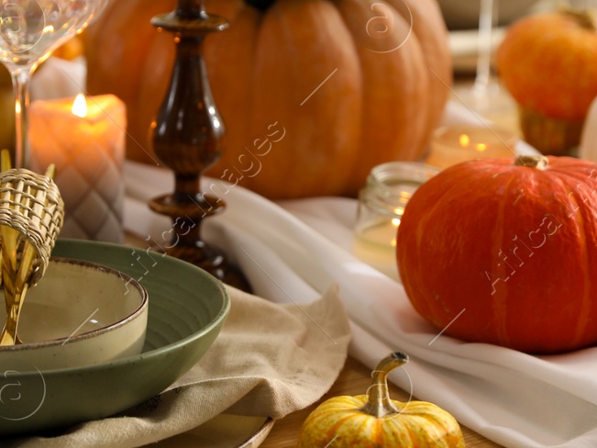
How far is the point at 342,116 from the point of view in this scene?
122 centimetres

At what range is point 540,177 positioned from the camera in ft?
3.05

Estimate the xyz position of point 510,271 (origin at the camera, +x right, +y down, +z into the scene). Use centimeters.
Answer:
(13, 3, 91)

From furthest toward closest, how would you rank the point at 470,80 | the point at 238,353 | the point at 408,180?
the point at 470,80 → the point at 408,180 → the point at 238,353

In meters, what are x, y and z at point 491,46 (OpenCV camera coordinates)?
(0.22, -0.21, 1.68)

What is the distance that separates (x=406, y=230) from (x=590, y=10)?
0.49 meters

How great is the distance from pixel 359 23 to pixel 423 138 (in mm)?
134

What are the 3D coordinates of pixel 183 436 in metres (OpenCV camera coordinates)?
(-0.06, 0.12, 0.80)

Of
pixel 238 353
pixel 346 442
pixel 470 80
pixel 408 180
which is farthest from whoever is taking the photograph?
pixel 470 80

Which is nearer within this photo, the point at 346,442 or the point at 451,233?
the point at 346,442

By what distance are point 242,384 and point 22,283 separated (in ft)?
0.45

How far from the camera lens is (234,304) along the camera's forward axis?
944mm

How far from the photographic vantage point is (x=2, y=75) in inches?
50.1

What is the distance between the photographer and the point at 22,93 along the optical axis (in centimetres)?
101

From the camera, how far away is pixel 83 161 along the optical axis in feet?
3.61

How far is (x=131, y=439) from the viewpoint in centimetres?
76

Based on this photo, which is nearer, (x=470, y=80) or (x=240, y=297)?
(x=240, y=297)

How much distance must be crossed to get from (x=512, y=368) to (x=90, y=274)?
0.88 ft

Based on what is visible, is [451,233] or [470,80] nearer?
[451,233]

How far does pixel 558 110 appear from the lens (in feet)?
4.43

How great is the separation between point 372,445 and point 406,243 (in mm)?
240

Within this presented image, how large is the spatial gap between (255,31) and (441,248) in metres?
0.36

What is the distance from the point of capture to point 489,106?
1.50 m
